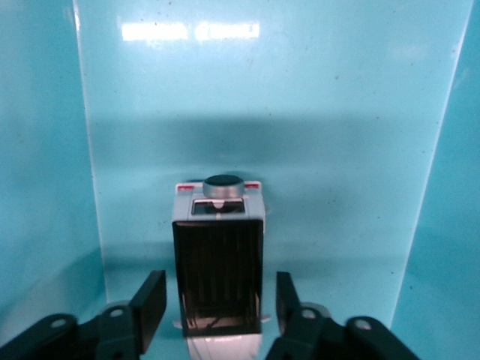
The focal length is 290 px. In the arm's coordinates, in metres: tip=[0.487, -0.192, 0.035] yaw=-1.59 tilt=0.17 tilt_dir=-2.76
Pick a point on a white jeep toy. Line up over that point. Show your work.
White jeep toy: at (217, 256)
Where the gripper would land: (222, 286)
Gap right in the picture ~ -0.001 m
Gap up in the picture ~ 0.026 m
Picture right, in the arm's axes = (cos(yaw), sin(yaw)) = (cos(-1.59), sin(-1.59)) = (-0.019, -1.000)
Picture up, in the arm's axes = (-sin(yaw), cos(yaw)) = (1.000, -0.019)
Move = gap right * picture right + gap up * picture up = -0.001 * (-0.019, -1.000) + 0.026 * (1.000, -0.019) = (0.026, 0.001) m
Target = tip + move = (0.487, -0.192) + (0.026, 0.001) = (0.513, -0.191) m
Distance to move = sqrt(0.026**2 + 0.001**2) = 0.026 m
Lined up to begin with (within 0.02 m)? 0.026 >= 0.02, so no
